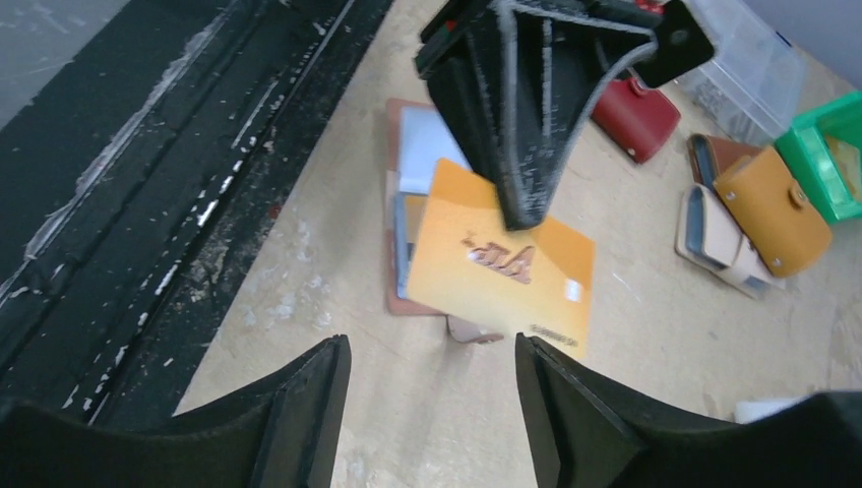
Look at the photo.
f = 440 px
Query: Which object is closer to the gripper's fingertips in 3D space, the holder seen at (390, 219) or the gold card seen at (503, 259)?
Result: gold card
Query: Given the gold card seen at (503, 259), is the silvery grey card seen at (427, 147) down or up from it in the picture?
Result: up
Query: Suppose the gold card seen at (503, 259) doesn't move. Would the silvery grey card seen at (427, 147) have to travel farther from the camera or closer to the camera to reach it?
Result: closer
